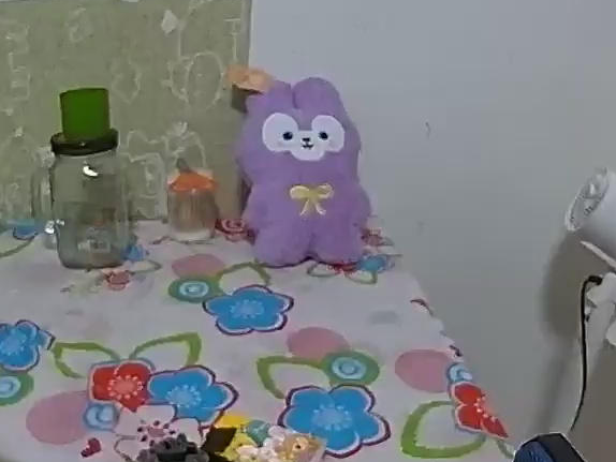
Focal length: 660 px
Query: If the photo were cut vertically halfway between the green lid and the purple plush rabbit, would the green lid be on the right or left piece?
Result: Left.
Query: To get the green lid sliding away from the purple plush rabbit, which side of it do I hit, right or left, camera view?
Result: Right.
